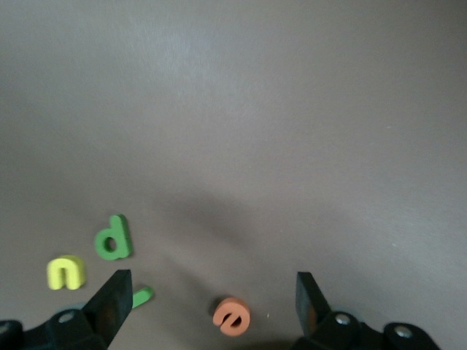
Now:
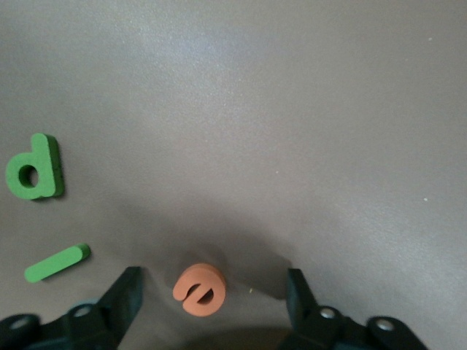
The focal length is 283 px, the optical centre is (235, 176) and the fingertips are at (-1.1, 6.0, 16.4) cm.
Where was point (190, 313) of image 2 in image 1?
[225, 334]
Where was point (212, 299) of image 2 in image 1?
[240, 323]
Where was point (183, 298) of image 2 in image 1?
[220, 324]
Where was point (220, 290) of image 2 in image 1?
[246, 317]
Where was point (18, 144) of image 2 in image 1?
[101, 223]
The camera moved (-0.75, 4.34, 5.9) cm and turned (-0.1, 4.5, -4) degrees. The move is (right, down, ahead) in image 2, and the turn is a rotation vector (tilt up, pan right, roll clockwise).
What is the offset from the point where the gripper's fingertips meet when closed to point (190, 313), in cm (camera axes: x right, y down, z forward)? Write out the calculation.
Match in image 1: (225, 334)
Lens distortion: small
With the camera's turn undone = (225, 334) rotated by (0.1, -4.5, 4) degrees = (192, 333)
Disparity in y = 333 - 313 = 20 px
Pixels from centre = 333 - 176 = 157 px
Depth = (focal length * move down - pixels from centre * move ahead) / disparity = (283 * 4.34 - 157 * 5.9) / 20 = (1228.22 - 926.3) / 20 = 301.92 / 20 = 15.1 cm
Right of the camera = (x - centre x) * depth / focal length = (190 - 235) * 15.1 / 283 = -2.4 cm
Down from the camera = (y - centre y) * depth / focal length = (313 - 176) * 15.1 / 283 = 7.3 cm
Offset = (right, down, depth) - fingertips = (-2.4, 7.3, 15.1) - (-1.1, 6.0, 16.4) = (-1.3, 1.3, -1.3) cm
Would closing now pinch that exact spot? maybe
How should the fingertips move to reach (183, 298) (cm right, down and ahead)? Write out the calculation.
Match in image 1: (220, 324)
Lens distortion: small
With the camera's turn undone = (220, 324) rotated by (0.1, -4.5, 4) degrees = (187, 322)
Disparity in y = 322 - 298 = 24 px
Pixels from centre = 322 - 176 = 146 px
Depth = (focal length * move down - pixels from centre * move ahead) / disparity = (283 * 4.34 - 146 * 5.9) / 24 = (1228.22 - 861.4) / 24 = 366.82 / 24 = 15.3 cm
Right of the camera = (x - centre x) * depth / focal length = (183 - 235) * 15.3 / 283 = -2.8 cm
Down from the camera = (y - centre y) * depth / focal length = (298 - 176) * 15.3 / 283 = 6.6 cm
Offset = (right, down, depth) - fingertips = (-2.8, 6.6, 15.3) - (-1.1, 6.0, 16.4) = (-1.7, 0.6, -1.1) cm
Would closing now pinch that exact spot? yes
